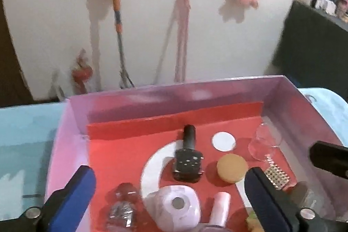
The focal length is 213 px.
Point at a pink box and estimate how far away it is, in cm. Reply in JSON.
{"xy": [157, 93], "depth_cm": 26.0}
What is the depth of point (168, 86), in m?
0.258
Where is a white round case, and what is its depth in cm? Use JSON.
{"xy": [176, 209], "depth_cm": 18.5}
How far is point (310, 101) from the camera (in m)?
0.357
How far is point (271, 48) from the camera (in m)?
1.385
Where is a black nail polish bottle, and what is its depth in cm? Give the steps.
Position in the image: (188, 159)
Edges: (175, 152), (202, 155)
Span in pixels = √((202 - 175)² + (155 - 152)²) = 27 px
Actual span ≈ 3.2 cm
Distance from the camera = focal length · actual span / span in pixels = 213 · 3.2 / 27 = 25.2 cm
